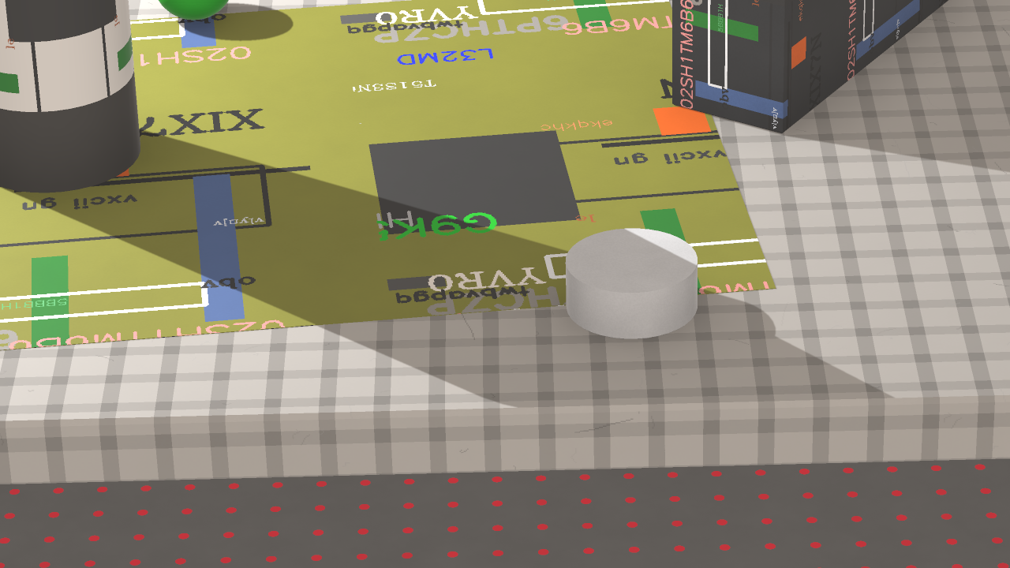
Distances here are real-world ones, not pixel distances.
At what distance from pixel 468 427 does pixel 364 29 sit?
1.165ft

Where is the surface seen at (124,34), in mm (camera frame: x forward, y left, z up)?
(1548, 167, 110)

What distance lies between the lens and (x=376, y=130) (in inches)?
63.01

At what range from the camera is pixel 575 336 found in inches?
56.55

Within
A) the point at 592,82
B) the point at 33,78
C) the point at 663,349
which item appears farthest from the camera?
the point at 592,82

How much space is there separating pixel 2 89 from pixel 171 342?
166 mm

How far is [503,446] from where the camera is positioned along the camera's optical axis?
1396 mm

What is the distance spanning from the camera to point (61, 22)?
1517 millimetres

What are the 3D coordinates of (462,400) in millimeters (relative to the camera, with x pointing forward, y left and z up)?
(1395, 17, -46)

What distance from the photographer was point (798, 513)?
2.89 metres

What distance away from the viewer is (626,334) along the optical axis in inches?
56.36

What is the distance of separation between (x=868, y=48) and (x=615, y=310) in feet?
0.90

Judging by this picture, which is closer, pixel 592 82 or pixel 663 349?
pixel 663 349

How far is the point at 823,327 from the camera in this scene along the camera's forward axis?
4.716 feet

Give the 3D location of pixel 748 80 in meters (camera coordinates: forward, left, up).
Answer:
(1.584, -0.109, 0.092)

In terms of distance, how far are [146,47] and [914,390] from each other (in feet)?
1.53

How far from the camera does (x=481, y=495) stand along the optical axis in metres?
2.93

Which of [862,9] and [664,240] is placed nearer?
[664,240]

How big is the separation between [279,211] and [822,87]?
0.26 meters

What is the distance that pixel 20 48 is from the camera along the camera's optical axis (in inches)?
59.89

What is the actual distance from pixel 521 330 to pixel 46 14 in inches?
10.03

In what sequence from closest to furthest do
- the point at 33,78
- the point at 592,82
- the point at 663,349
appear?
the point at 663,349, the point at 33,78, the point at 592,82
